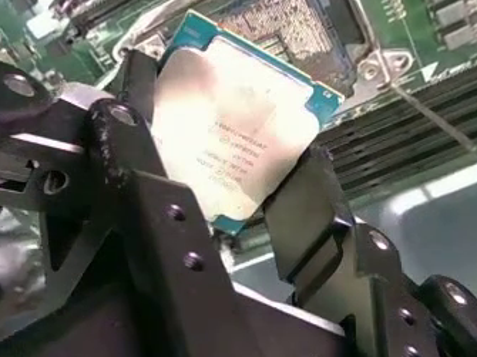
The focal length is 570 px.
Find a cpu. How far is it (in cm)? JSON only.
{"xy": [235, 137], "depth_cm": 14.3}
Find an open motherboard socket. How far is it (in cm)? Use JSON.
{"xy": [299, 16], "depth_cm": 21.2}
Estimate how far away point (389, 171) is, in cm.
25.2
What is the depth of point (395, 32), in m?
0.217
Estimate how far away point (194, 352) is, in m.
0.063
